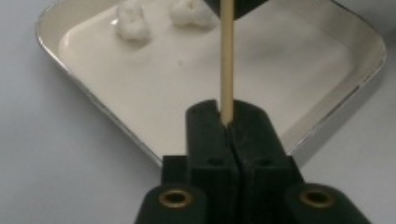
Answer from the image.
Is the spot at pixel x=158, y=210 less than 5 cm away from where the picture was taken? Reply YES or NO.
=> NO
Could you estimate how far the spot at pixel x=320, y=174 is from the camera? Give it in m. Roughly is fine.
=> The depth is 0.19 m.
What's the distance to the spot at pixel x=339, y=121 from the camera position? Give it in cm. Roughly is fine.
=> Close to 21 cm.
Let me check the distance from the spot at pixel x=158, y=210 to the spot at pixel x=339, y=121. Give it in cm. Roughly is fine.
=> The distance is about 17 cm.
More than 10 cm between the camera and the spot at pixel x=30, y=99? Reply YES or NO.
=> YES
